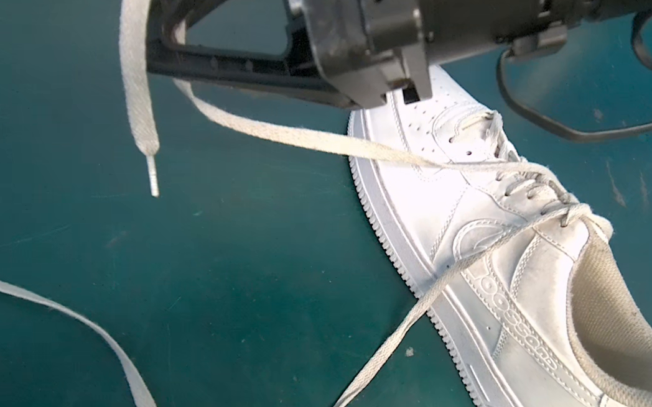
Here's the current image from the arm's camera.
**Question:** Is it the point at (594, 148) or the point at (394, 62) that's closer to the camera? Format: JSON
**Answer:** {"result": "point at (394, 62)"}

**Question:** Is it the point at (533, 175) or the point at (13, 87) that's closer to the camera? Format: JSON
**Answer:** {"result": "point at (533, 175)"}

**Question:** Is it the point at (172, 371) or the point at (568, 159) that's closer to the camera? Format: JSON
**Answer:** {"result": "point at (172, 371)"}

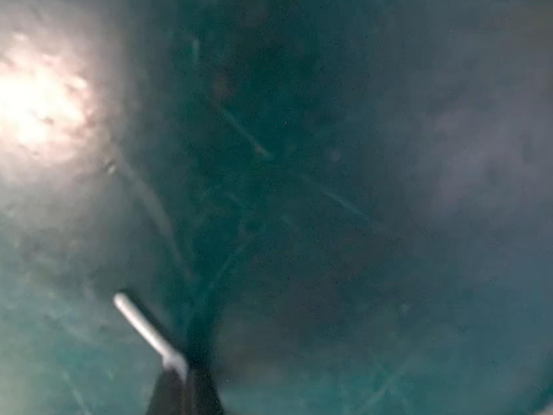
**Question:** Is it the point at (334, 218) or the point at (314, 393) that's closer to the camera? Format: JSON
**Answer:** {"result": "point at (334, 218)"}

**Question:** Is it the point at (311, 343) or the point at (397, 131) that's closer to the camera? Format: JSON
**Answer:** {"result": "point at (397, 131)"}

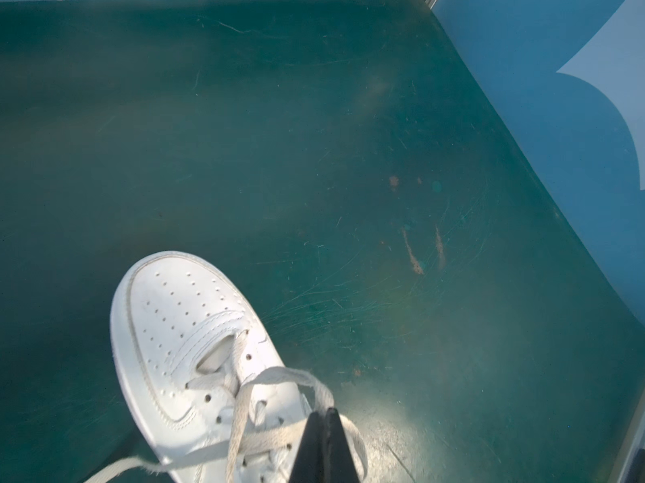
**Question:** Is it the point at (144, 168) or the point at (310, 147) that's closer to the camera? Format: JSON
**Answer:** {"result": "point at (144, 168)"}

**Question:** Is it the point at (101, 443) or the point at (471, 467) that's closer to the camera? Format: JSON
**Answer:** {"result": "point at (101, 443)"}

